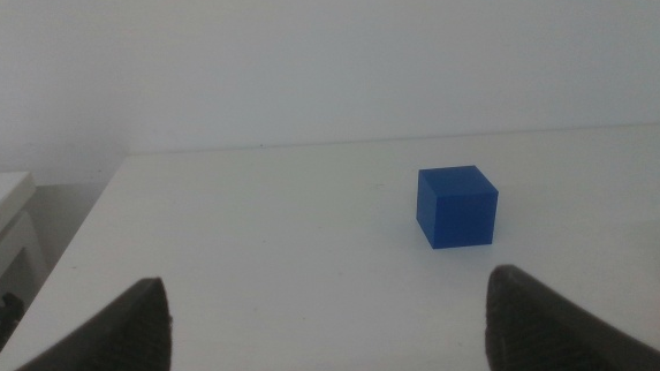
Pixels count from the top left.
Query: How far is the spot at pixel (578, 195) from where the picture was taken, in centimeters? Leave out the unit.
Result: 51.8
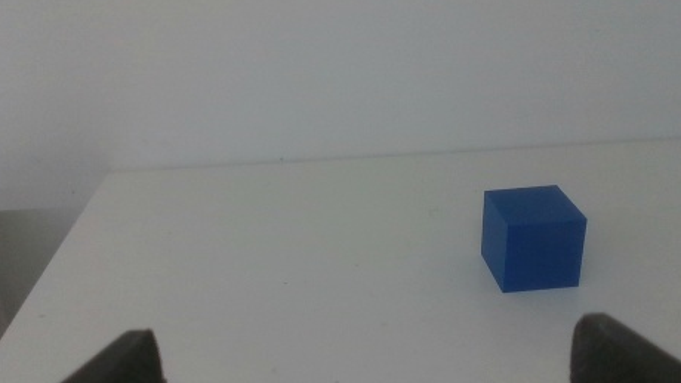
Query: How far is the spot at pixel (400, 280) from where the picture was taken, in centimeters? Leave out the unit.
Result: 45.6
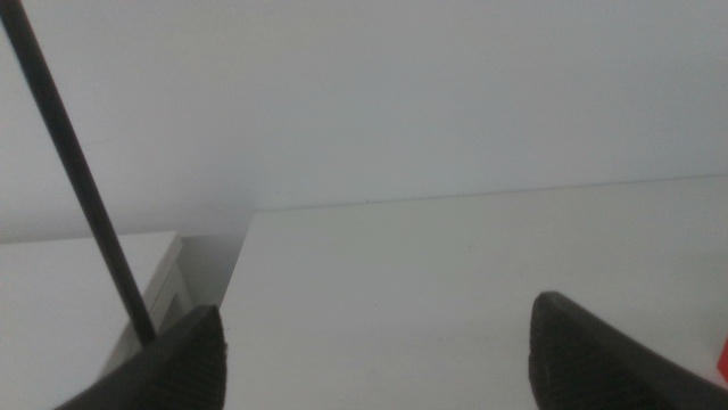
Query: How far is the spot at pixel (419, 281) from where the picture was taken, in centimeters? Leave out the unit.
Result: 56.0
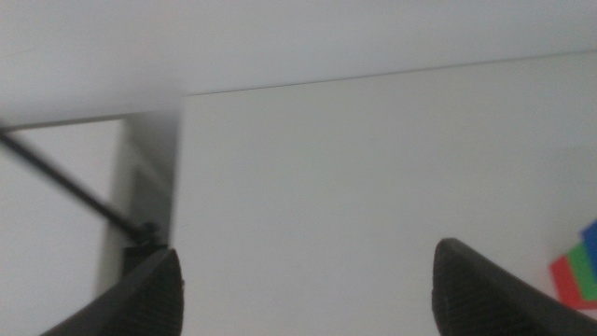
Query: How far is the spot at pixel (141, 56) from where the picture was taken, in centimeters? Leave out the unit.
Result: 58.8
